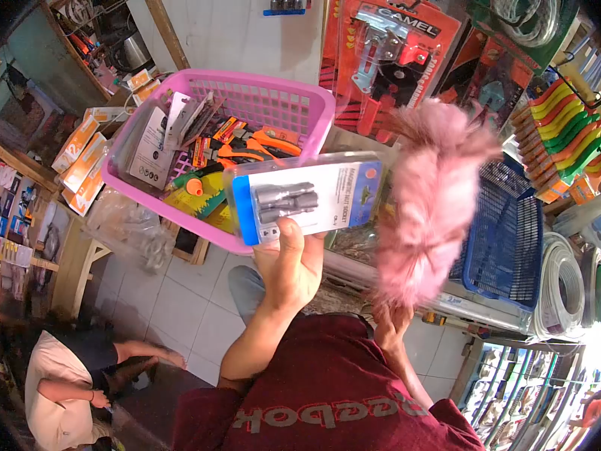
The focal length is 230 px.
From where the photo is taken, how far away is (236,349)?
29.0cm

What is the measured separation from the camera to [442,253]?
20.4 centimetres

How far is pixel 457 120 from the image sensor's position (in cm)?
13.2

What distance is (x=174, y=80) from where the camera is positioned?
38.5 centimetres

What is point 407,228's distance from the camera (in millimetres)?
180

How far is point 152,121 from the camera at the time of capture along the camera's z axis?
1.141ft

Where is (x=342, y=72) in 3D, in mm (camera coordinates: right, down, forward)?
(51, -188, 236)

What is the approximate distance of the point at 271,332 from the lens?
0.254 metres

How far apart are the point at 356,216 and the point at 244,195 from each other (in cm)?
10.6

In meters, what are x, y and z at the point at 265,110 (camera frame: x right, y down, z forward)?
(-0.074, -0.244, 0.441)

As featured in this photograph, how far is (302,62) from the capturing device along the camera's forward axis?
47.0 cm

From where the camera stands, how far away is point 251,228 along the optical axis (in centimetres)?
18.4

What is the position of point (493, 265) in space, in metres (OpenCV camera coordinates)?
(0.450, 0.094, 0.392)
